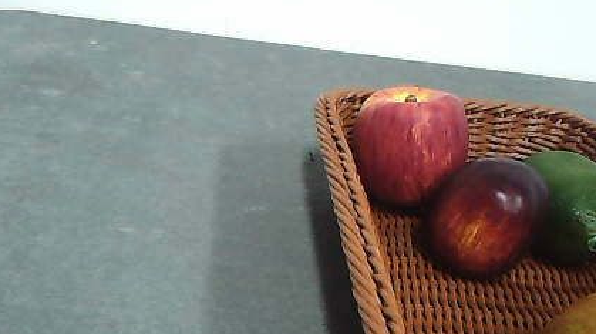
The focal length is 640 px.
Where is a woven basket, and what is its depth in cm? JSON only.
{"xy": [373, 304], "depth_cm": 24.1}
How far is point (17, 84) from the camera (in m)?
0.540
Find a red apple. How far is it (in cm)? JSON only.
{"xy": [411, 144], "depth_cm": 37.0}
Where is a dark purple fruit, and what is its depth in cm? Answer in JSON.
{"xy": [485, 213], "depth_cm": 32.8}
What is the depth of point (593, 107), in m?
0.670
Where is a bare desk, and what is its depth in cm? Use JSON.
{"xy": [33, 304], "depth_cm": 31.2}
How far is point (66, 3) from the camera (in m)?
0.696
